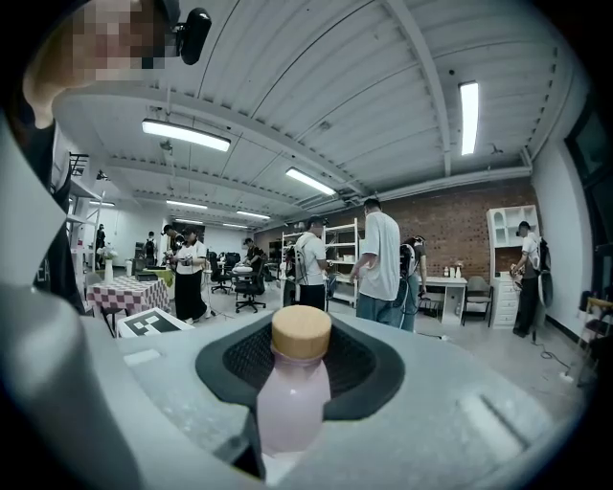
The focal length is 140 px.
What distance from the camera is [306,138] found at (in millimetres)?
1915

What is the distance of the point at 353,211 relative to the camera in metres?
3.862

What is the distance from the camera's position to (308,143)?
6.619ft

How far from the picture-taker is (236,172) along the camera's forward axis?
2.831 meters

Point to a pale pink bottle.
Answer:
[290, 406]

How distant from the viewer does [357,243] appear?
303.0 cm

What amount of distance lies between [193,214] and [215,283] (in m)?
3.090

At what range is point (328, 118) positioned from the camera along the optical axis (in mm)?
1518

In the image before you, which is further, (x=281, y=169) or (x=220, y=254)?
(x=220, y=254)

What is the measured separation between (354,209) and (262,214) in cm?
307.2

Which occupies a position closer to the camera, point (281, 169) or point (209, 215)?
point (281, 169)

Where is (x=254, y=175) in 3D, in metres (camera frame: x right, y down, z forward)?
(-1.137, -1.489, 2.999)

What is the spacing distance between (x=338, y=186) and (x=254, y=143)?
2207 mm

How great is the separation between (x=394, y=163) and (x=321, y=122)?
63.25 inches

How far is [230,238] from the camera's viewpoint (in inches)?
230.40

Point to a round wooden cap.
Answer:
(300,333)

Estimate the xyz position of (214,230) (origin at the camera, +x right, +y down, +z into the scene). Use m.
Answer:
(-3.789, -0.480, 5.466)

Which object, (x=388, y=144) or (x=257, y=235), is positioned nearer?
(x=388, y=144)

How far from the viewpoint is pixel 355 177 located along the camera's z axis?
9.683 feet
